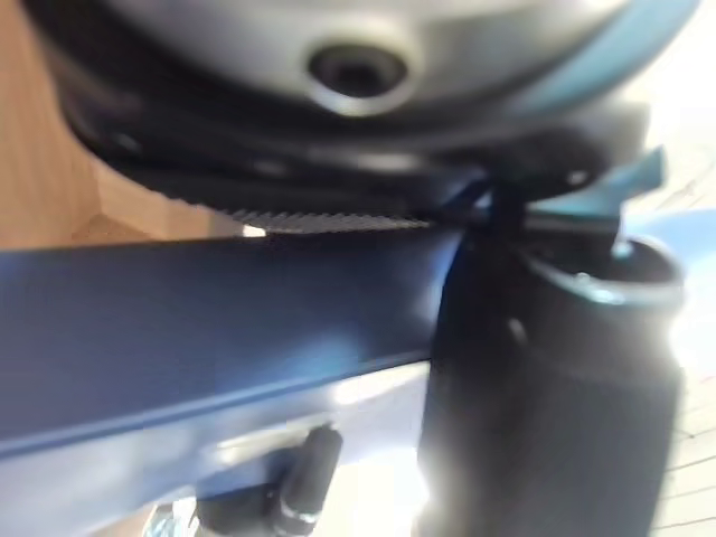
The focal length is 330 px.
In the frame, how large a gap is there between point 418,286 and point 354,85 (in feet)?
0.123

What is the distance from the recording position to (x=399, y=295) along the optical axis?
0.211 feet

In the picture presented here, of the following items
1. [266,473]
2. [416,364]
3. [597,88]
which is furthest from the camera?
[266,473]

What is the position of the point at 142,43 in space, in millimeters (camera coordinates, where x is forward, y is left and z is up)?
(35, 25, 27)

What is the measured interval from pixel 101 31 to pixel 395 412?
78 mm

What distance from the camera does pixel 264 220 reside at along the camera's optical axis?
0.208 feet

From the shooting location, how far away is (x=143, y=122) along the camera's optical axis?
44mm

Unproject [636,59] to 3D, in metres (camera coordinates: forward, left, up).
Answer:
(0.036, -0.029, 0.026)

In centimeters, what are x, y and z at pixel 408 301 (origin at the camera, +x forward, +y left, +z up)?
(6.4, -0.7, -0.2)

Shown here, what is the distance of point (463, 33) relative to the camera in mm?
34

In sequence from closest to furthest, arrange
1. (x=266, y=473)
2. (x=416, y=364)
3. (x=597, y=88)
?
(x=597, y=88) → (x=416, y=364) → (x=266, y=473)

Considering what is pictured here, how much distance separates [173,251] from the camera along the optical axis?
0.058 meters

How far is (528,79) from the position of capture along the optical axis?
38 millimetres

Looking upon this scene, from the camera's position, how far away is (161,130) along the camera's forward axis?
45mm

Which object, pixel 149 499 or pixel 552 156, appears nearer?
pixel 552 156

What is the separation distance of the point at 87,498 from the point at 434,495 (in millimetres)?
62

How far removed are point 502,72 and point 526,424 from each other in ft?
0.143

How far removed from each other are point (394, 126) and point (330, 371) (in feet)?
0.129

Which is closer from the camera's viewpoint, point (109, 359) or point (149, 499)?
point (109, 359)

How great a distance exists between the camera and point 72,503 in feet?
0.195

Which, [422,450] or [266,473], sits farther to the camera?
[266,473]

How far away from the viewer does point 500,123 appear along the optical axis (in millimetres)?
44

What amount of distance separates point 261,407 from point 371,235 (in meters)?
0.039
